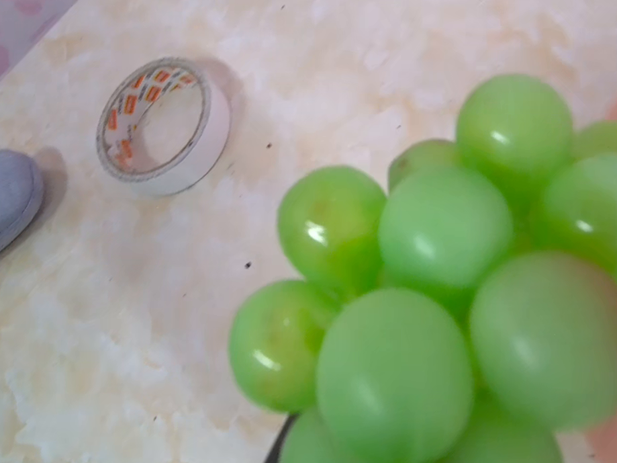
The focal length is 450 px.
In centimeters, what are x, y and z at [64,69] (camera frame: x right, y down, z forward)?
(-20.6, -13.3, 40.9)

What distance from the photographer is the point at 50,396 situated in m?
0.322

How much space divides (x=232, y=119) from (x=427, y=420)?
11.59 inches

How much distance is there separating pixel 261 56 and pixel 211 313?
17.1cm

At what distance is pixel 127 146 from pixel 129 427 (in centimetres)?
17.5

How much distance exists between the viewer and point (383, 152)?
272 mm

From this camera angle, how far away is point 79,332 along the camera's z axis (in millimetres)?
327

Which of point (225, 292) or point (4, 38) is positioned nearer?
point (225, 292)

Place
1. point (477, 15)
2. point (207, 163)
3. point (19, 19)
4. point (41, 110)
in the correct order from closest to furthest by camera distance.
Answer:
point (477, 15), point (207, 163), point (41, 110), point (19, 19)

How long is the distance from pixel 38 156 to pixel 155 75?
0.406ft

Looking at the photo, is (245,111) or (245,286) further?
(245,111)

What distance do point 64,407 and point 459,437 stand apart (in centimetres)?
31.4

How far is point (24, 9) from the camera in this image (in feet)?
1.601

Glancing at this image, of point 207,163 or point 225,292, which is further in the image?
point 207,163

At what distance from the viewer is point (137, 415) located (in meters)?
0.294

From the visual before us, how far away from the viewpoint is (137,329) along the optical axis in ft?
1.016

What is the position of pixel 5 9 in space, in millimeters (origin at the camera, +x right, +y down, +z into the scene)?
(-298, -211, 478)

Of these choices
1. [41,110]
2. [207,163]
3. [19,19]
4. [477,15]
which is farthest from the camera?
[19,19]

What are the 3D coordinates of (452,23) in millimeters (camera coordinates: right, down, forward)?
(95, -129, 275)

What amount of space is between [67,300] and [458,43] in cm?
30.5

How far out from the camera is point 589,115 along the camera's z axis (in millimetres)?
228

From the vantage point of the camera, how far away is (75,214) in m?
0.357

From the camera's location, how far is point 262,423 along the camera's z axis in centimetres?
26.2
